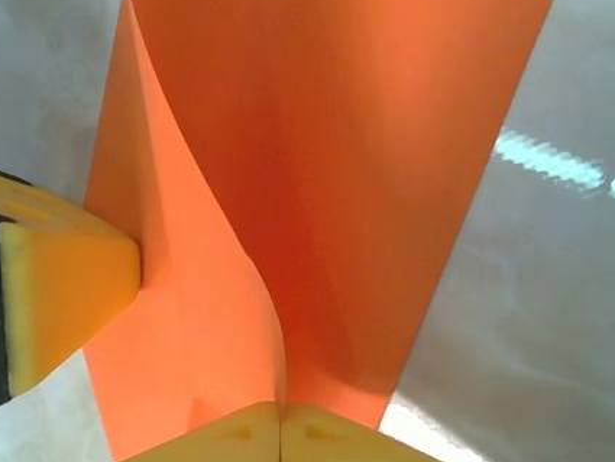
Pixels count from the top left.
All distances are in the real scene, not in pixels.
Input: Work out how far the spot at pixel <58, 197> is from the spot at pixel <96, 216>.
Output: 0.5 in
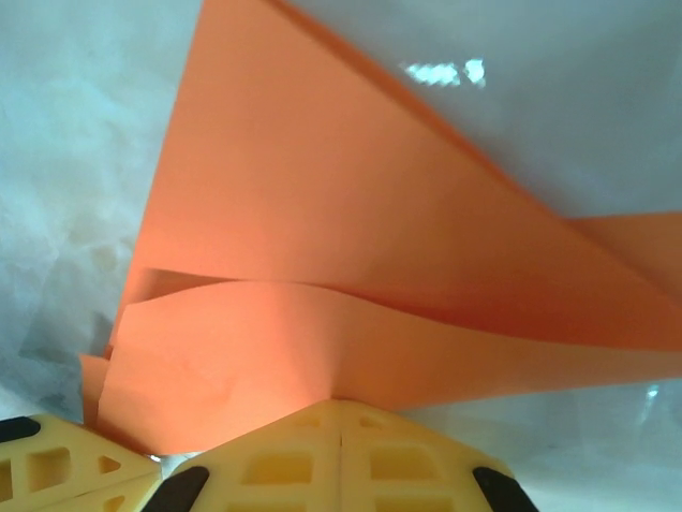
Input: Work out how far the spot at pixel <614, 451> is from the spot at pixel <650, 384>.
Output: 0.6 in
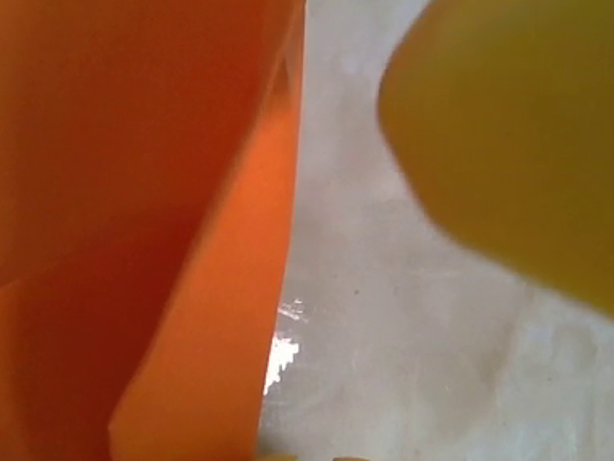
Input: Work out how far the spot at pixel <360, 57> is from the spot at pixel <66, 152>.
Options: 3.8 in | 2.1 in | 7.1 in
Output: 2.1 in
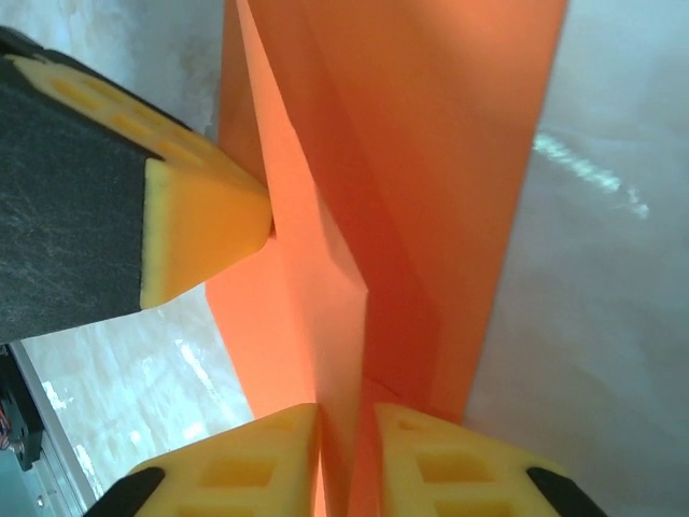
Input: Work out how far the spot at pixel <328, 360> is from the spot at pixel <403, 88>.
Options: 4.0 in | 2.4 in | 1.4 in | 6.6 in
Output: 2.4 in
